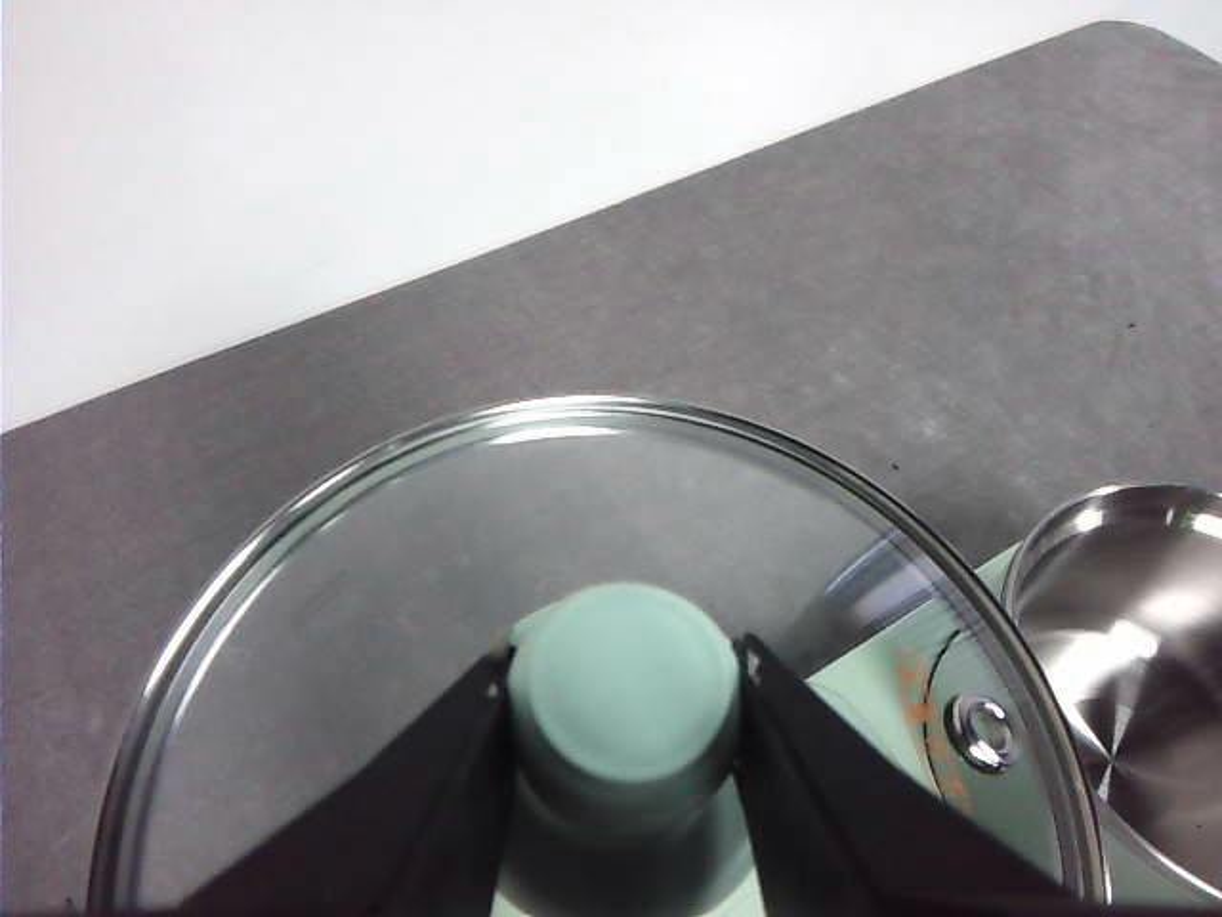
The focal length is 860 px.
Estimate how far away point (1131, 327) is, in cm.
59.1
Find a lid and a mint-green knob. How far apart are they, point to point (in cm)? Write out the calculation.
Lid: pixel (405, 564), depth ≈ 16.6 cm
Mint-green knob: pixel (621, 673), depth ≈ 10.8 cm
Offset in the image plane ≈ 4.2 cm
Depth offset = 16.6 − 10.8 = 5.8 cm
Straight-line distance = √(offset in the image plane² + depth offset²) = √(4.2² + 5.8²) = 7.2 cm
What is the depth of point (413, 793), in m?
0.082
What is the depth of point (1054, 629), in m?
0.361
